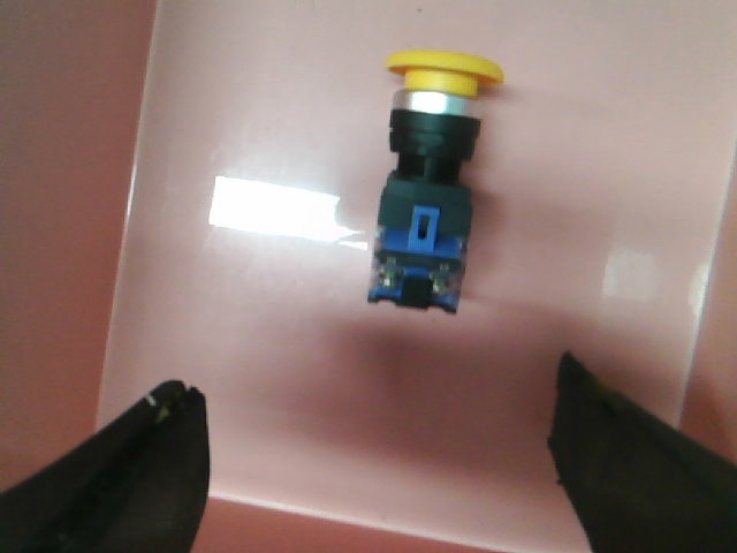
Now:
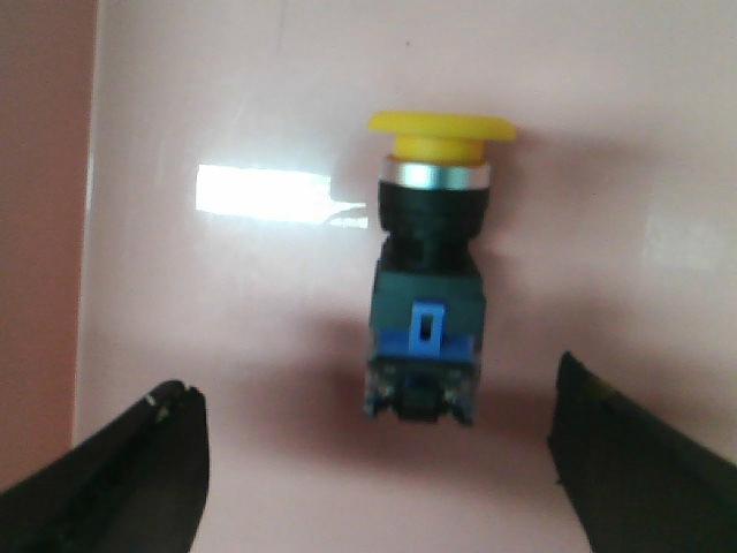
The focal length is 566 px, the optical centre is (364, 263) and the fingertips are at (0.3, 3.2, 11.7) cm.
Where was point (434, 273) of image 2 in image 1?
[432, 183]
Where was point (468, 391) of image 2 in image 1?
[454, 288]
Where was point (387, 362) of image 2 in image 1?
[389, 255]
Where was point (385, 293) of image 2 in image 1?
[391, 197]
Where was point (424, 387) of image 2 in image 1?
[418, 278]
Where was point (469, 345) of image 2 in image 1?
[457, 245]
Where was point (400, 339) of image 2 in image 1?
[401, 237]
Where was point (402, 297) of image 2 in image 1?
[405, 201]
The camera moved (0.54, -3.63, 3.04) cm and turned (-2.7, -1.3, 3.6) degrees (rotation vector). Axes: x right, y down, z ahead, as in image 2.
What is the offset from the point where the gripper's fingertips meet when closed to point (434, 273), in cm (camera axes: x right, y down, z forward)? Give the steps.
In image 1: (432, 183)
Lens distortion: small
Corrected for the turn = (432, 183) rotated by (2.7, 1.3, -3.6) degrees = (440, 151)
Disparity in y = 151 − 273 = -122 px
Pixels from centre = 151 − 263 = -112 px
Depth = (focal length × move down − pixels from centre × move ahead) ÷ disparity = (566 × (-3.63) − (-112) × 3.04) ÷ (-122) = (-2054.58 − (-340.48)) ÷ (-122) = -1714.1 ÷ (-122) = 14.0 cm
Right of the camera = (x − centre x) × depth ÷ focal length = (434 − 364) × 14.0 ÷ 566 = 1.7 cm
Down from the camera = (y − centre y) × depth ÷ focal length = (273 − 263) × 14.0 ÷ 566 = 0.2 cm
Offset = (right, down, depth) − fingertips = (1.7, 0.2, 14.0) − (0.3, 3.2, 11.7) = (1.4, -3.0, 2.3) cm
Is that point where the fingertips would close? no
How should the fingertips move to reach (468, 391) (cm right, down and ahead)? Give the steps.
In image 1: (454, 288)
Lens distortion: small
Corrected for the turn = (454, 288) rotated by (2.7, 1.3, -3.6) degrees = (468, 255)
Disparity in y = 255 − 391 = -136 px
Pixels from centre = 255 − 263 = -8 px
Depth = (focal length × move down − pixels from centre × move ahead) ÷ disparity = (566 × (-3.63) − (-8) × 3.04) ÷ (-136) = (-2054.58 − (-24.32)) ÷ (-136) = -2030.26 ÷ (-136) = 14.9 cm
Right of the camera = (x − centre x) × depth ÷ focal length = (468 − 364) × 14.9 ÷ 566 = 2.7 cm
Down from the camera = (y − centre y) × depth ÷ focal length = (391 − 263) × 14.9 ÷ 566 = 3.4 cm
Offset = (right, down, depth) − fingertips = (2.7, 3.4, 14.9) − (0.3, 3.2, 11.7) = (2.4, 0.2, 3.2) cm
Is that point where the fingertips would close? no
